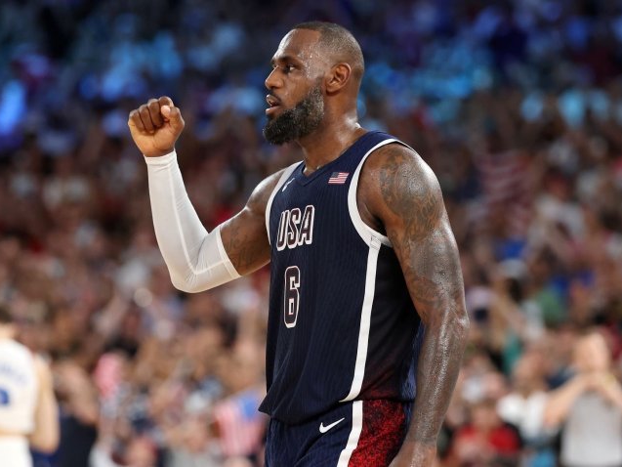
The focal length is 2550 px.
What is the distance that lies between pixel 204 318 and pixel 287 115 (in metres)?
16.2

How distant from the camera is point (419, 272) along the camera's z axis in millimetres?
7615

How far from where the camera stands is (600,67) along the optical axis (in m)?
32.4

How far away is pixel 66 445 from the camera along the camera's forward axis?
66.8ft

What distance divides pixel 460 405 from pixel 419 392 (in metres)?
12.9

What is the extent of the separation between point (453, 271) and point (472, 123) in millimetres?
22677

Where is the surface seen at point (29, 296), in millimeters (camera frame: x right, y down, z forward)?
(-2667, 597, 24179)

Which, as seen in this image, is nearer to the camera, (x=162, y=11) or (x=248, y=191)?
(x=248, y=191)

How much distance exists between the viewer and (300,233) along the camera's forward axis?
8.27 metres

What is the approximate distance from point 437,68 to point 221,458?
43.4ft

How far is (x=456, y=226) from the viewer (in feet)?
88.9

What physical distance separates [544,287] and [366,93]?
312 inches

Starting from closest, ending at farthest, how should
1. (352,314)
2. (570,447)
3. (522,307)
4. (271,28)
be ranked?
(352,314)
(570,447)
(522,307)
(271,28)

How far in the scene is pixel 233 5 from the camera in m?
35.7

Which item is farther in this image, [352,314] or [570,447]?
[570,447]

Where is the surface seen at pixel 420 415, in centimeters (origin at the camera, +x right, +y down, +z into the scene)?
(32, 53, 739)

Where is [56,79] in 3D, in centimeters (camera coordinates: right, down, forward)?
(-337, -203, 3373)

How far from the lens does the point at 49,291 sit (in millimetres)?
24635

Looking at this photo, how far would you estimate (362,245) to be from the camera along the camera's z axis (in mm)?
7945

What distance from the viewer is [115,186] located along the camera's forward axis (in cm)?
2987

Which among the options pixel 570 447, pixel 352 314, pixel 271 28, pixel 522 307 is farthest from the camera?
pixel 271 28

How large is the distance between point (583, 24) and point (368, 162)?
25.9 m

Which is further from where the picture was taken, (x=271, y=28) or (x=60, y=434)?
(x=271, y=28)
